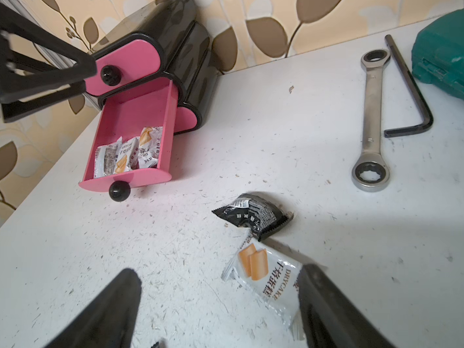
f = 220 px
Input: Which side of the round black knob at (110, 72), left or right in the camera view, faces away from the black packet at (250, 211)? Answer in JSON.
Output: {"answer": "left"}
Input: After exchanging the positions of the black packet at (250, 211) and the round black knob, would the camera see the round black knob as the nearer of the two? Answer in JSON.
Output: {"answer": "yes"}
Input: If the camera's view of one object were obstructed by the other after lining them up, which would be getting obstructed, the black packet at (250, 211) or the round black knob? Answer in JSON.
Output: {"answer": "the round black knob"}
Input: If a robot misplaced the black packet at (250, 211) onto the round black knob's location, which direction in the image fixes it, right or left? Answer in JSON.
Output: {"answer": "right"}
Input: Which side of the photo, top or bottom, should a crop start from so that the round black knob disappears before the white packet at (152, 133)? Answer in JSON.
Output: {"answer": "top"}
